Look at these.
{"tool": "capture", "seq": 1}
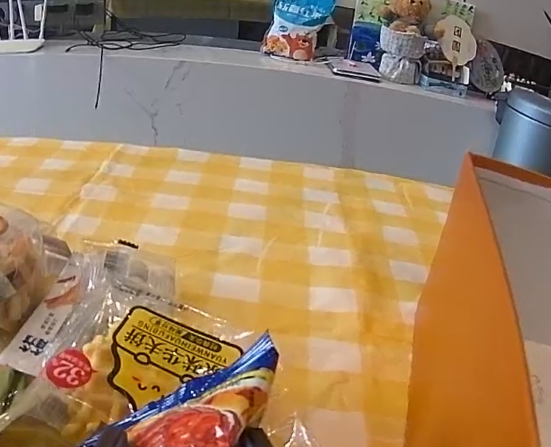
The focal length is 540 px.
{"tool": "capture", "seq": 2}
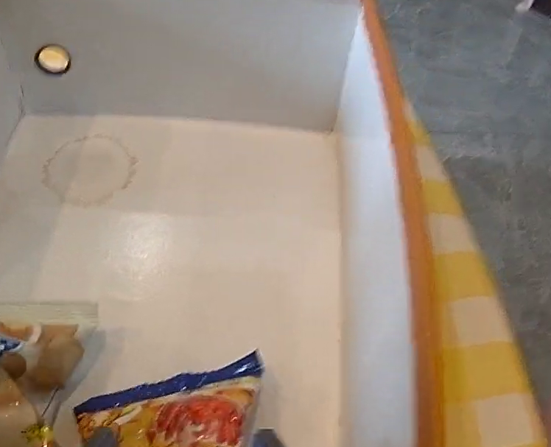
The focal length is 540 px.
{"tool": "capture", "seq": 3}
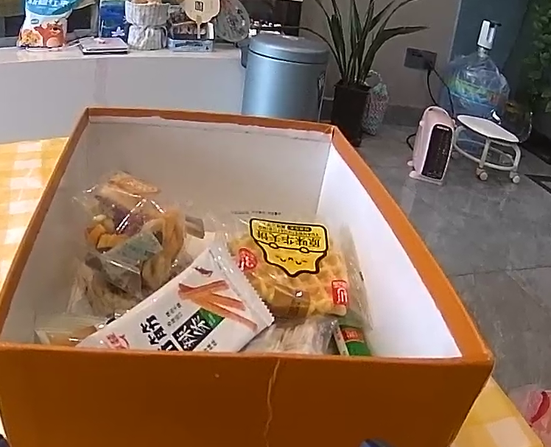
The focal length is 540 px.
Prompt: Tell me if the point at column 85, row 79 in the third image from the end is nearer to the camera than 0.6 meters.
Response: No

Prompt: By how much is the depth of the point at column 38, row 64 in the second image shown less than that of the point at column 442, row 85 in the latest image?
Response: 1.99 meters

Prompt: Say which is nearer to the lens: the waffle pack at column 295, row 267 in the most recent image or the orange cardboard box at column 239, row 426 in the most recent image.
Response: The orange cardboard box

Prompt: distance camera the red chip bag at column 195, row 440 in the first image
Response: 0.12 meters

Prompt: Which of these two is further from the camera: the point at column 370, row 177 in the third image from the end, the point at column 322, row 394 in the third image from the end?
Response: The point at column 370, row 177 in the third image from the end

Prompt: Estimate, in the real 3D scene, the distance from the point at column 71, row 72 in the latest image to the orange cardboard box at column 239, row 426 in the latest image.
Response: 1.52 meters

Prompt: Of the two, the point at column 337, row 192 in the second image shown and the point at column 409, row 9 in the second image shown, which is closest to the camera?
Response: The point at column 337, row 192 in the second image shown

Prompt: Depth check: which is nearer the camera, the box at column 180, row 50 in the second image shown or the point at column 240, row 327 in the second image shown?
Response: The point at column 240, row 327 in the second image shown

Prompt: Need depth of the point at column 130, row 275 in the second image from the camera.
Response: 0.27 meters

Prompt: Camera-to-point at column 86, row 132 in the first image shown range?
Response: 1.52 meters

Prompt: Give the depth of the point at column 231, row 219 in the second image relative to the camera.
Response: 0.30 meters

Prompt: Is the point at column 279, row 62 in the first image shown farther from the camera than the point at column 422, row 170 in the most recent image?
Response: No

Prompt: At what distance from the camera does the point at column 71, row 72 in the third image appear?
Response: 1.52 meters

